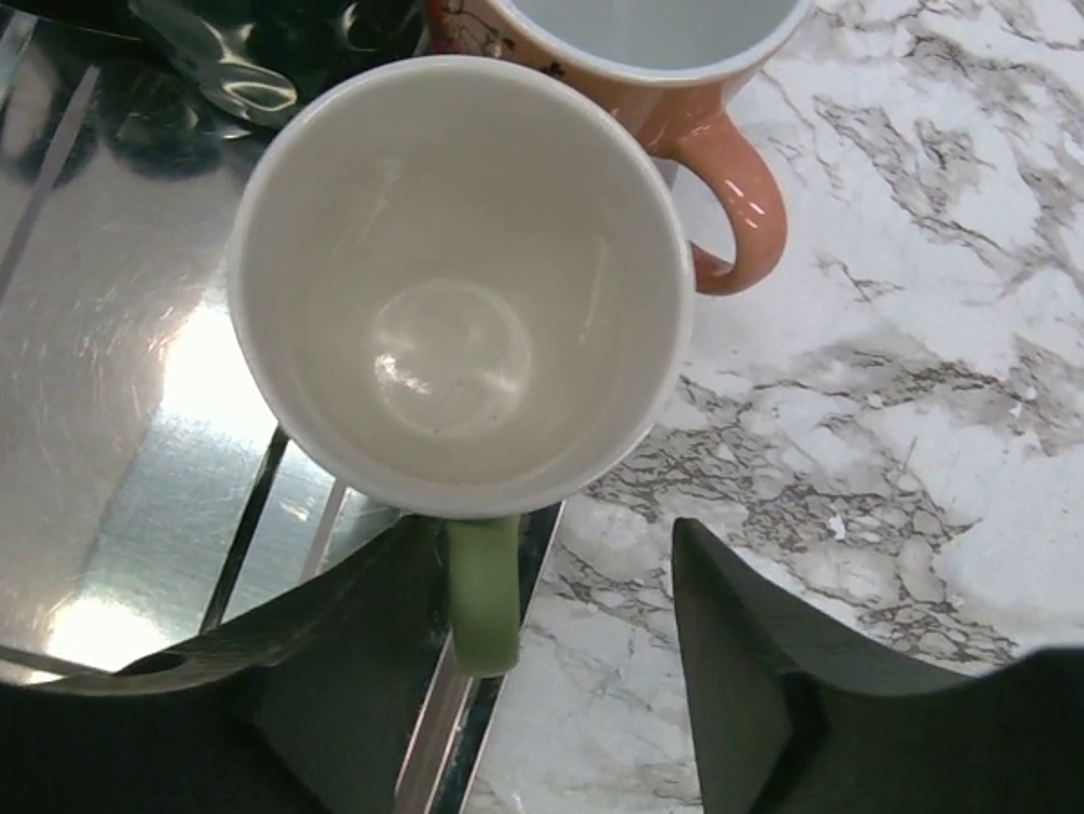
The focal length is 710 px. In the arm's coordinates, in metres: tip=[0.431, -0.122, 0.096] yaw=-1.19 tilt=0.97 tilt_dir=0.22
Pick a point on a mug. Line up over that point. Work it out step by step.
Mug: pixel (461, 267)
Spot straight below the gripper: (506, 522)
Gap right in the image: about -0.020 m
Gap up in the image: about 0.055 m
Image right, in the arm's axes = (cos(yaw), sin(yaw)) = (cos(-1.19), sin(-1.19)) = (0.372, -0.928)
Image up, in the arm's axes = (-sin(yaw), cos(yaw)) = (0.928, 0.372)
Move = gap right * image right + gap up * image up = -0.020 * (0.372, -0.928) + 0.055 * (0.928, 0.372) = (0.044, 0.039) m
Target = tip + move = (0.431, -0.122) + (0.044, 0.039) = (0.475, -0.083) m
Length of the move = sqrt(0.044^2 + 0.039^2) = 0.059 m
Already lined up (within 0.02 m)? 0.059 >= 0.02, so no
